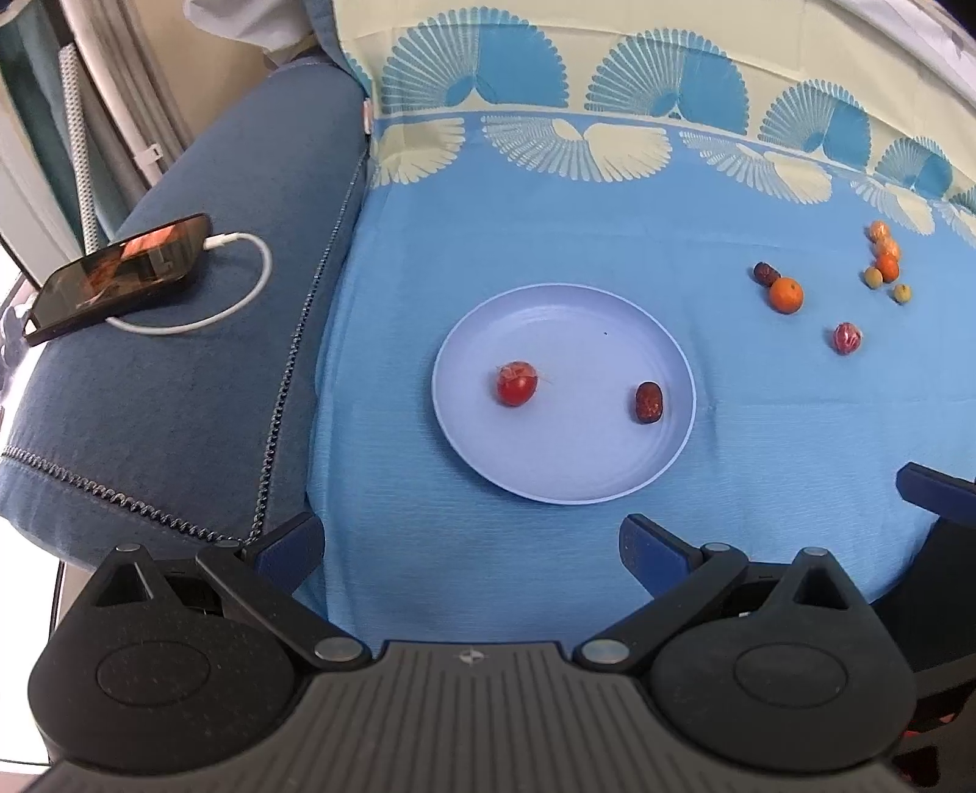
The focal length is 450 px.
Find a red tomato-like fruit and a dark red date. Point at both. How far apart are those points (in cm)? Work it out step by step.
Red tomato-like fruit: at (515, 383), depth ≈ 33.7 cm
Dark red date: at (649, 402), depth ≈ 32.8 cm
Offset in the image plane ≈ 10.3 cm
Depth offset = 33.7 − 32.8 = 0.9 cm
Distance = √(offset in the image plane² + depth offset²) = √(10.3² + 0.9²) = 10.3 cm
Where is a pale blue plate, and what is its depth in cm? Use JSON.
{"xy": [585, 488], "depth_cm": 31.1}
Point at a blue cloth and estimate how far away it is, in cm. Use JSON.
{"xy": [549, 244], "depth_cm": 46.0}
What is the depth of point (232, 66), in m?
0.62
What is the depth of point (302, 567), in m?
0.12
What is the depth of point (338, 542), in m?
0.29
